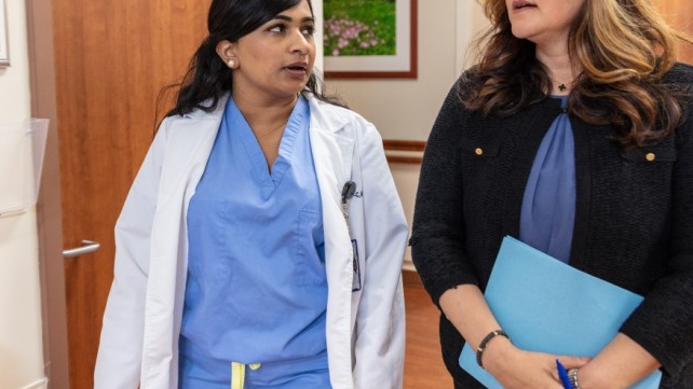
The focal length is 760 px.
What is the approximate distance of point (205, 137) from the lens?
4.84 ft

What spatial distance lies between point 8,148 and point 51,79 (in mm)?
195

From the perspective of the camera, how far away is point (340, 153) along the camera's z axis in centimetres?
148

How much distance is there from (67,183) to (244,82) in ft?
1.87

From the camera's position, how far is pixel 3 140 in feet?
4.66

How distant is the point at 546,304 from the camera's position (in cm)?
124

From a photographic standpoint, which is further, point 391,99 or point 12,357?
point 391,99

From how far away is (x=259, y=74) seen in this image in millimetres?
1472

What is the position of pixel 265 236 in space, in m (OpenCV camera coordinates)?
(-0.15, 0.08, 1.41)

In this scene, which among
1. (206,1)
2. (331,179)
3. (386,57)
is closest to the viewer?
(331,179)

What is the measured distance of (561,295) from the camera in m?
1.23

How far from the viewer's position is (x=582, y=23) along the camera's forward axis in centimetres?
129

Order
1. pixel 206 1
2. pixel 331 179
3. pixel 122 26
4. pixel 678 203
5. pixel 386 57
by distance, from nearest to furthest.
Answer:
pixel 678 203 → pixel 331 179 → pixel 122 26 → pixel 206 1 → pixel 386 57

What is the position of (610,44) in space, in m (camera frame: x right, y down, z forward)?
(0.43, -0.25, 1.25)

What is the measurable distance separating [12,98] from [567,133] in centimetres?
105

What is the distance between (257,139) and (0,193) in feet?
1.63

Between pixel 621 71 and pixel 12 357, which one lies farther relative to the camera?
pixel 12 357

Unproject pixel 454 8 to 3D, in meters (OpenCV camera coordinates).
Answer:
(0.63, -1.08, 4.36)

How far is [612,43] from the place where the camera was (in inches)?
49.2

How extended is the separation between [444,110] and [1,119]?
0.85m

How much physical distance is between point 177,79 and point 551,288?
1.35 metres

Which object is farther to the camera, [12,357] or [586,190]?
[12,357]

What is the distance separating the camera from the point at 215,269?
4.67 ft
